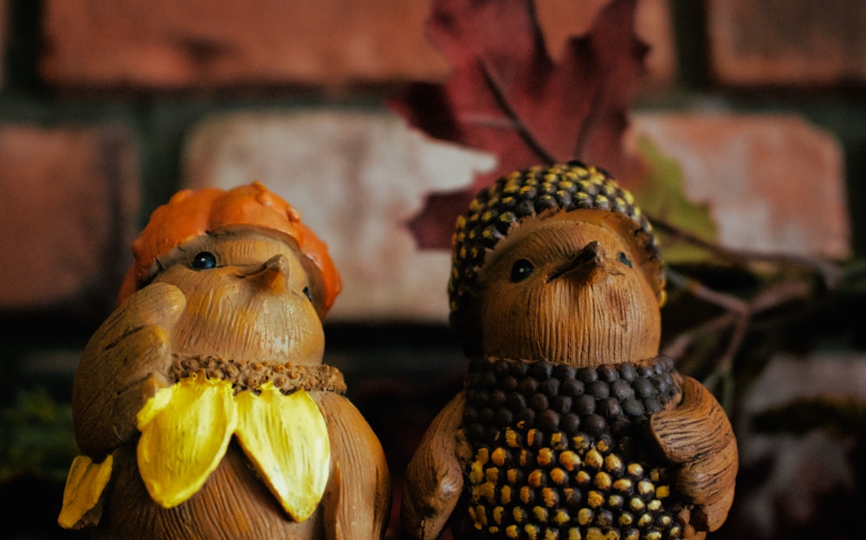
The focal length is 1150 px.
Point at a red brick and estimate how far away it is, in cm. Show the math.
Location: (411, 166)
Endpoints: (183, 182), (843, 187)
Apparent size = sqrt((843 - 183)**2 + (187 - 182)**2) = 660 px
Physical size ~ 20.9 cm
Distance = focal length * physical size / apparent size = 1150 * 20.9 / 660 = 36.4 cm
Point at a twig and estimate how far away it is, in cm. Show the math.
Location: (752, 257)
Endpoints: (649, 221), (842, 276)
Apparent size = sqrt((842 - 649)**2 + (276 - 221)**2) = 201 px
Physical size ~ 5.3 cm
Distance = focal length * physical size / apparent size = 1150 * 5.3 / 201 = 30.3 cm
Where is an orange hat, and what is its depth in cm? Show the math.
Location: (218, 216)
Endpoints: (144, 230), (324, 242)
Apparent size = sqrt((324 - 144)**2 + (242 - 230)**2) = 180 px
Physical size ~ 3.9 cm
Distance = focal length * physical size / apparent size = 1150 * 3.9 / 180 = 24.9 cm
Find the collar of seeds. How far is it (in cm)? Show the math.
Location: (260, 373)
Endpoints: (171, 364), (345, 382)
Apparent size = sqrt((345 - 171)**2 + (382 - 364)**2) = 175 px
Physical size ~ 3.5 cm
Distance = focal length * physical size / apparent size = 1150 * 3.5 / 175 = 23.0 cm
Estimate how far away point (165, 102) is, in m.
0.366
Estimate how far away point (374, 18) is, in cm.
36.9
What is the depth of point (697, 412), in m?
0.227
